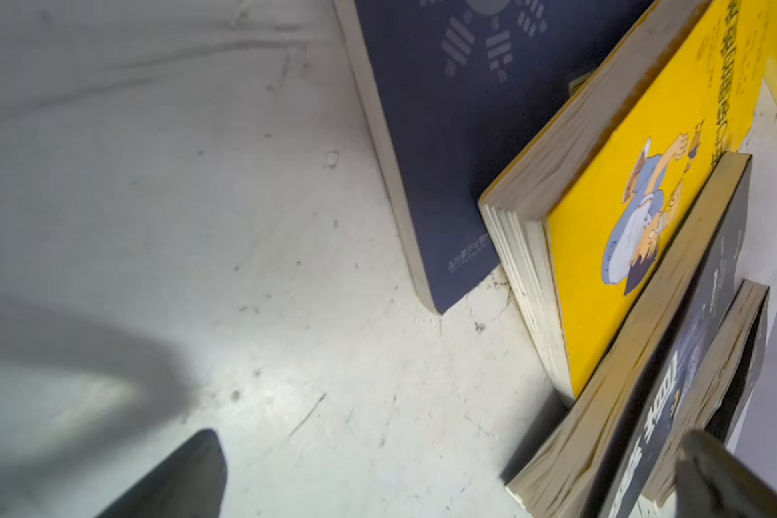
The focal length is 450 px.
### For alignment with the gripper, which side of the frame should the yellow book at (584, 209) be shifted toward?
left

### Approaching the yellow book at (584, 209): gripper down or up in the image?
up

